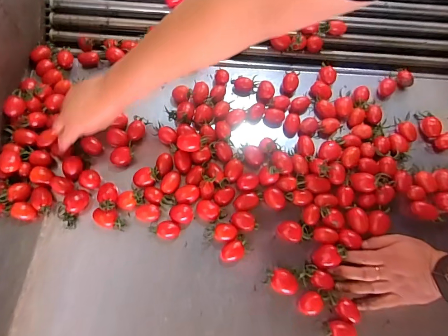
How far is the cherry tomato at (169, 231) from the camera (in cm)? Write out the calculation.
Edges: (155, 230), (180, 230)
Real span: about 3.7 cm
Apparent span = 180 - 155 = 25 px
Focal length: about 320 px
Distance = focal length * real span / apparent span = 320 * 3.7 / 25 = 47.4 cm
